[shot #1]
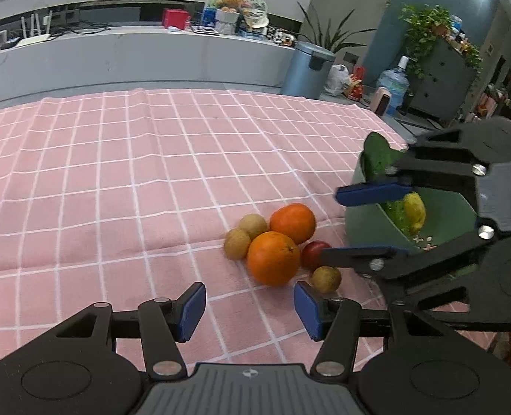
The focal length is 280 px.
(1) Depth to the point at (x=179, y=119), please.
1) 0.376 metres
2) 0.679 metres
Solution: 1) 0.376 metres
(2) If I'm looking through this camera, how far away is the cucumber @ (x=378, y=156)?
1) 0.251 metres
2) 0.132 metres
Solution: 1) 0.251 metres
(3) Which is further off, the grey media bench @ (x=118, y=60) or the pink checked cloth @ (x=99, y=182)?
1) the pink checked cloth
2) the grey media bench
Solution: 2) the grey media bench
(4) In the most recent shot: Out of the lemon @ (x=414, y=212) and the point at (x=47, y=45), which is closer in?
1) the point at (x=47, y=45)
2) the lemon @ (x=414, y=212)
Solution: 2) the lemon @ (x=414, y=212)
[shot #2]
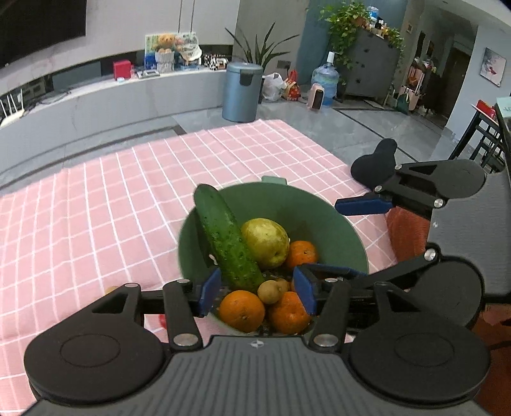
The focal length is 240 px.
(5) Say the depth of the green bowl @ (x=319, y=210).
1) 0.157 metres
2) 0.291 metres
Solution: 2) 0.291 metres
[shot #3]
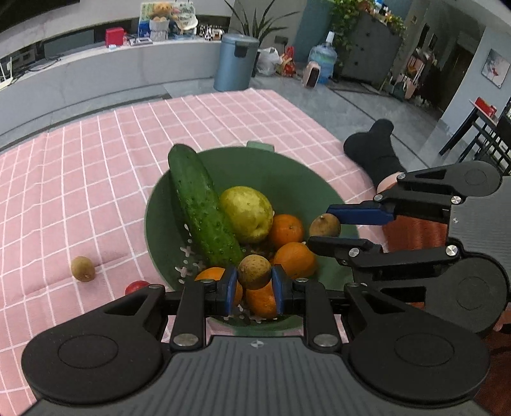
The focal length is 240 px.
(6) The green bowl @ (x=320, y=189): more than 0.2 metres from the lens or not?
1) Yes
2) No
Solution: 1) Yes
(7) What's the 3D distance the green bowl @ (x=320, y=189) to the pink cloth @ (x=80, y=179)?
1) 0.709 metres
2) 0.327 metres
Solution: 2) 0.327 metres
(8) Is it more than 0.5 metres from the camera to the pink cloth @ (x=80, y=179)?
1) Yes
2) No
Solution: 2) No
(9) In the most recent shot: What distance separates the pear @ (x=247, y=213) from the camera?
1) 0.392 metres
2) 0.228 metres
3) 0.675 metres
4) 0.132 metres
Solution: 2) 0.228 metres
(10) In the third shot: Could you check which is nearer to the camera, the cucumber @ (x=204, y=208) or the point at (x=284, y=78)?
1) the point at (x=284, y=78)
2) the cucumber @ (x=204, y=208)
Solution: 2) the cucumber @ (x=204, y=208)
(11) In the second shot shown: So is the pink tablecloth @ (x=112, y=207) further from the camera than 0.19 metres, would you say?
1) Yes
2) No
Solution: 1) Yes
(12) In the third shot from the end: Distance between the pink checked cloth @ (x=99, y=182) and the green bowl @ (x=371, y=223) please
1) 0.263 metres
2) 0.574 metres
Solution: 1) 0.263 metres
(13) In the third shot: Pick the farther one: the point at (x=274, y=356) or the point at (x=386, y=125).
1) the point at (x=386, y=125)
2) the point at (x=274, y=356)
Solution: 1) the point at (x=386, y=125)
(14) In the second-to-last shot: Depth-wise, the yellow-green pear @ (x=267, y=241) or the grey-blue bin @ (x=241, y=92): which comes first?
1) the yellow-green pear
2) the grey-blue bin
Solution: 1) the yellow-green pear
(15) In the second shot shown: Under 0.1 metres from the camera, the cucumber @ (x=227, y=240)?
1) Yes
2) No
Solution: 2) No
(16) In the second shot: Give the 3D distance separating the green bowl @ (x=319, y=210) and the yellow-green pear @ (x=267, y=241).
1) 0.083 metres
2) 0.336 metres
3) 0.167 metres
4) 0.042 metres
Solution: 1) 0.083 metres
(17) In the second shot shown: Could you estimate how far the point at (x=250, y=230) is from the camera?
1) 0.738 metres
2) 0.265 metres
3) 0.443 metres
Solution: 2) 0.265 metres
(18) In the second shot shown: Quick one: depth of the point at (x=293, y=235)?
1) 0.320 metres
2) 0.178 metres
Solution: 1) 0.320 metres
